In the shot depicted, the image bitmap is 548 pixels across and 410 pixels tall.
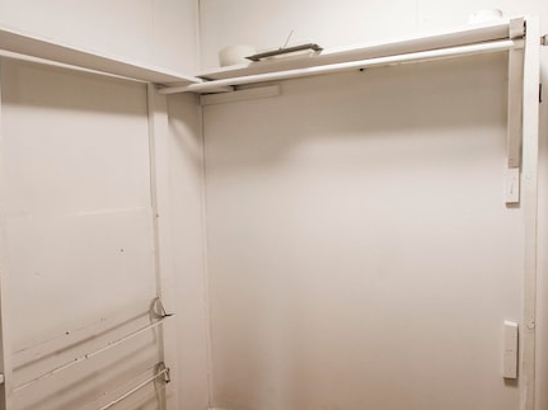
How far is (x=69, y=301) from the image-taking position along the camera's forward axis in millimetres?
1634

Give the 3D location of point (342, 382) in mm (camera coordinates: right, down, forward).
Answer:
(385, 966, 1896)

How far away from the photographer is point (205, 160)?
225 centimetres

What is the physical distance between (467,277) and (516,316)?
0.84 feet

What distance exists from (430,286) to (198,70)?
6.01ft

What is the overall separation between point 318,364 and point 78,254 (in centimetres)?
133

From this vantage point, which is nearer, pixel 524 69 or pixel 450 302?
pixel 524 69

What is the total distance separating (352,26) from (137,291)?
174cm

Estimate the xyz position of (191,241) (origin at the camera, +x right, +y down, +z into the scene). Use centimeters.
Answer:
(-48, 22, 220)

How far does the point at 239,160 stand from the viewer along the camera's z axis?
2.12 meters

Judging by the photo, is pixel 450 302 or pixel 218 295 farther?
pixel 218 295

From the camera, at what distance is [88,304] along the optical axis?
5.58 feet

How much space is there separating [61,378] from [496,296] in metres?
1.92

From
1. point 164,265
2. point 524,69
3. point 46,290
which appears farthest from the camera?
point 164,265

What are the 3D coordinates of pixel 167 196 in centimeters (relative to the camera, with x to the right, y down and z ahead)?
(-56, -5, 199)

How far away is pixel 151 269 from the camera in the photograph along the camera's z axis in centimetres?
196

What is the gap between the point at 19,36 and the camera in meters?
1.23

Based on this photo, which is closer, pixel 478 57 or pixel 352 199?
pixel 478 57

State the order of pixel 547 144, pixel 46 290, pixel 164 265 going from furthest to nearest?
pixel 164 265, pixel 46 290, pixel 547 144

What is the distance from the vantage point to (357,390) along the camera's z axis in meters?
1.85

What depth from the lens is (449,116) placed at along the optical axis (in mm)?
1501

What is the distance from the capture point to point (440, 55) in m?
1.27

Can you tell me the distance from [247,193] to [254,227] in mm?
209
